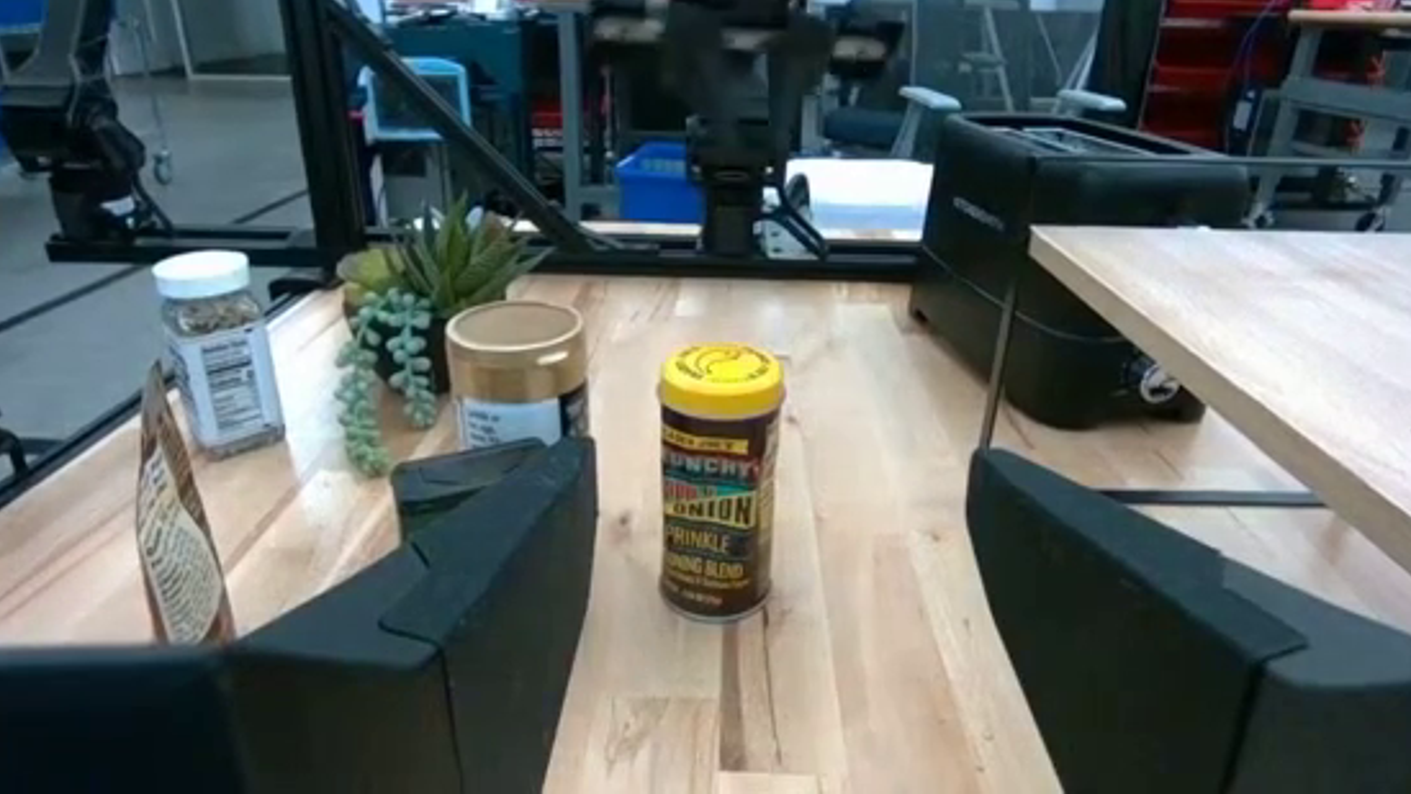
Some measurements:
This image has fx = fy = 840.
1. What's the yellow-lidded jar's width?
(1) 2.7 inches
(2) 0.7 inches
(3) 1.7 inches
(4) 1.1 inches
3
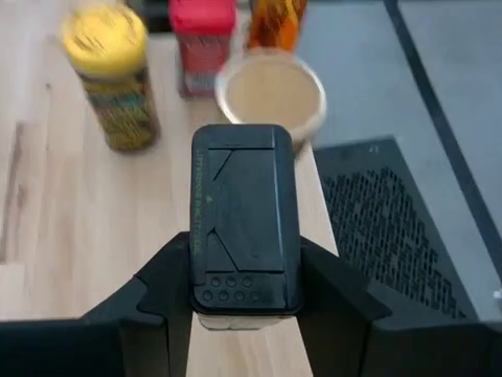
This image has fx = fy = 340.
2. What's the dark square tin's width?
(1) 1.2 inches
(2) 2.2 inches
1
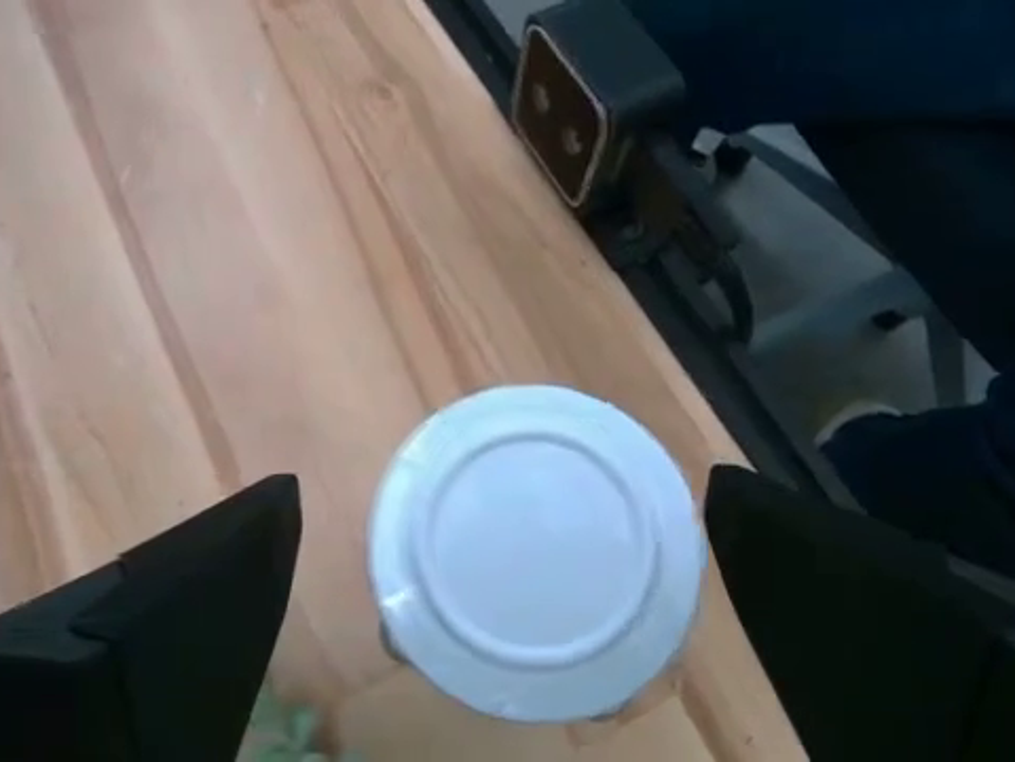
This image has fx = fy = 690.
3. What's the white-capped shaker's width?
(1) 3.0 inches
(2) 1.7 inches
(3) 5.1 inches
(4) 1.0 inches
2
